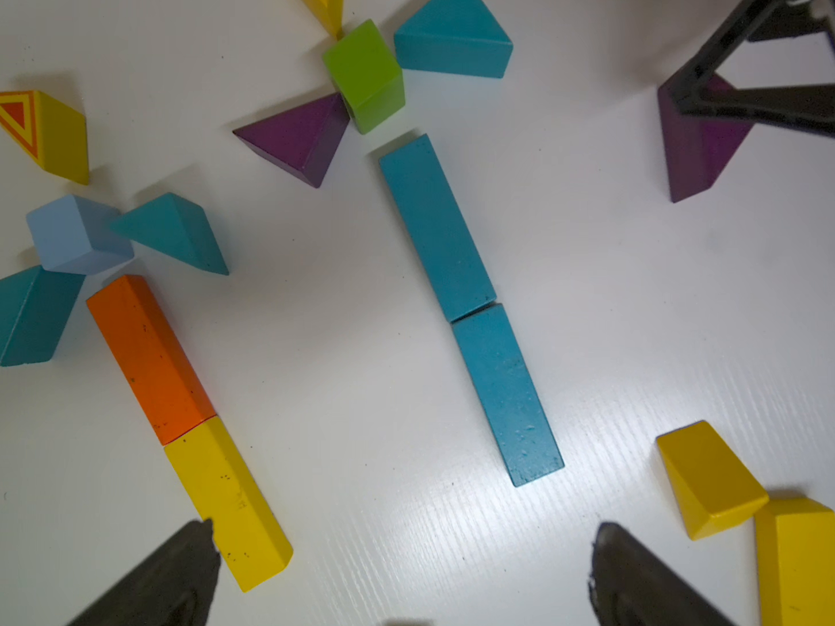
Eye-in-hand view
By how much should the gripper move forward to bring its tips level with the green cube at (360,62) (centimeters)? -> 15.8 cm
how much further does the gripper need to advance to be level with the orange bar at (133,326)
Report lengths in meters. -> 0.130 m
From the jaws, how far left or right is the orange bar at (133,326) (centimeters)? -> left by 15.1 cm
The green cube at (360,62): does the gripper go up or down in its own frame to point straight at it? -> up
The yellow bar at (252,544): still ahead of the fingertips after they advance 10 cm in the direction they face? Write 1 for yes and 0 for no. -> 0
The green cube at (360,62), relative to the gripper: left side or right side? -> left
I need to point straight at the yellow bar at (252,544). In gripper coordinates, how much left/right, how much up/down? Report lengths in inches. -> left by 3.3 in, then down by 4.5 in
